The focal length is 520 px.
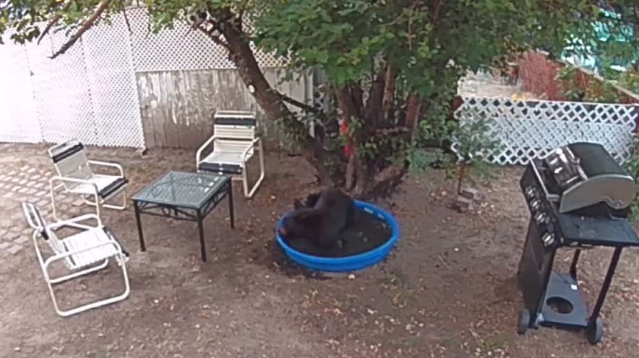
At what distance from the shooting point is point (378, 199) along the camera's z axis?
5.02 metres

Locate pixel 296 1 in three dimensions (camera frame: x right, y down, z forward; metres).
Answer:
(-0.11, -0.88, 2.60)

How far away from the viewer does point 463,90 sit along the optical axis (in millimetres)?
7867

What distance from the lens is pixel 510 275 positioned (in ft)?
13.0

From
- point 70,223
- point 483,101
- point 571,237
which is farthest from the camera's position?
point 483,101

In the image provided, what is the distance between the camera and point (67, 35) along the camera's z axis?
15.9ft

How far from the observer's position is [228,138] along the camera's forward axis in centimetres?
566

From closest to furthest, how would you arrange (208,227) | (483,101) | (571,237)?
1. (571,237)
2. (208,227)
3. (483,101)

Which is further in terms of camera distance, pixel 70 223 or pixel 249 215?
pixel 249 215

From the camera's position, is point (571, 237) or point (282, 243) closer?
point (571, 237)

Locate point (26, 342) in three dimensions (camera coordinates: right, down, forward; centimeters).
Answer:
(-186, 104, 332)

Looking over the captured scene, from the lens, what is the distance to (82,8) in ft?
11.1

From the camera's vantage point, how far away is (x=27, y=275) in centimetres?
406

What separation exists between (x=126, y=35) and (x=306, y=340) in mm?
4533

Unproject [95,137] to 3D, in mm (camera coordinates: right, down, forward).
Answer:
(-2921, -540, 6812)

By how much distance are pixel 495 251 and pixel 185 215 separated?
2548 millimetres

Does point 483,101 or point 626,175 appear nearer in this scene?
point 626,175

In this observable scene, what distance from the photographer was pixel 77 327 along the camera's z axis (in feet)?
11.3

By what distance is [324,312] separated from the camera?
3.58 meters

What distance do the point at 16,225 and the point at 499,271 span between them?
427cm

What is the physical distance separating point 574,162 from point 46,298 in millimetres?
3695

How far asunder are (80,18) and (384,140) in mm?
2504

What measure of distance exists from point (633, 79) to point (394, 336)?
452 centimetres
